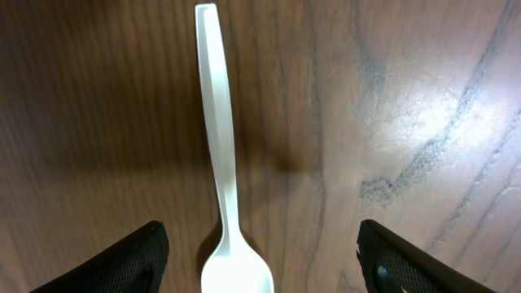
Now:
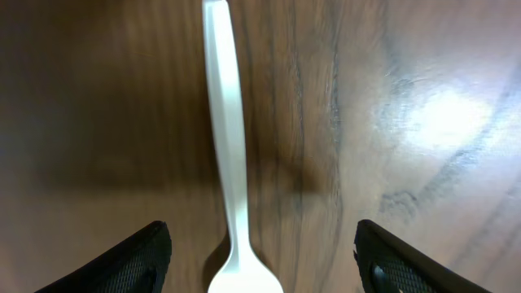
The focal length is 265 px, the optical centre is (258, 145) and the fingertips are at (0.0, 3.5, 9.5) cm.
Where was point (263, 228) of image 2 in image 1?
[252, 213]
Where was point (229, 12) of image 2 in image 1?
[217, 16]
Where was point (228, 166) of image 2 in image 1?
[218, 158]
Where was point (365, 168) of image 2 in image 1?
[344, 157]
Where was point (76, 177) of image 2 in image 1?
[77, 162]
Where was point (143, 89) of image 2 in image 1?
[141, 86]
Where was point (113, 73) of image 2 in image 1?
[114, 71]
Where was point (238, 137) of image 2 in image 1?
[228, 132]
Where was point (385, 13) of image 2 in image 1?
[357, 15]
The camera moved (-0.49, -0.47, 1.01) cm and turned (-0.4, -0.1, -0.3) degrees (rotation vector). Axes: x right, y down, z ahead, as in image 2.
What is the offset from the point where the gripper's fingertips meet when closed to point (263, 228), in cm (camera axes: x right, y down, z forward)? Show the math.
Same point in image 1: (252, 213)
Lens distortion: small
With the camera's turn undone = (252, 213) rotated by (0.4, 0.1, 0.3) degrees = (252, 211)
Parallax in y = 211 - 228 = -17 px
Pixels from centre = 211 - 145 = 66 px
Depth = (focal length · move down - pixels from centre · move ahead) / parallax = (265 · (-0.47) - 66 · 1.01) / (-17) = (-124.55 - 66.66) / (-17) = -191.21 / (-17) = 11.2 cm
Right of the camera = (x - centre x) · depth / focal length = (263 - 258) · 11.2 / 265 = 0.2 cm
Down from the camera = (y - centre y) · depth / focal length = (228 - 145) · 11.2 / 265 = 3.5 cm
From the fingertips = (right, down, depth) - fingertips = (0.2, 3.5, 11.2) - (0.0, 3.5, 9.5) = (0.2, 0.0, 1.7) cm
Between the fingers? no
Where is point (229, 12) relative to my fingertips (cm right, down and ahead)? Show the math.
Same point in image 1: (217, 16)
Lens distortion: small
With the camera's turn undone = (217, 16) rotated by (0.4, 0.1, 0.3) degrees = (218, 14)
Parallax in x = 218 - 229 = -11 px
Pixels from centre = 218 - 258 = -40 px
Depth = (focal length · move right - pixels from centre · move ahead) / parallax = (265 · (-0.49) - (-40) · 1.01) / (-11) = (-129.85 - (-40.4)) / (-11) = -89.45 / (-11) = 8.1 cm
Right of the camera = (x - centre x) · depth / focal length = (229 - 258) · 8.1 / 265 = -0.9 cm
Down from the camera = (y - centre y) · depth / focal length = (12 - 145) · 8.1 / 265 = -4.1 cm
From the fingertips = (right, down, depth) - fingertips = (-0.9, -4.1, 8.1) - (0.0, 3.5, 9.5) = (-0.9, -7.6, -1.4) cm
Between the fingers? no
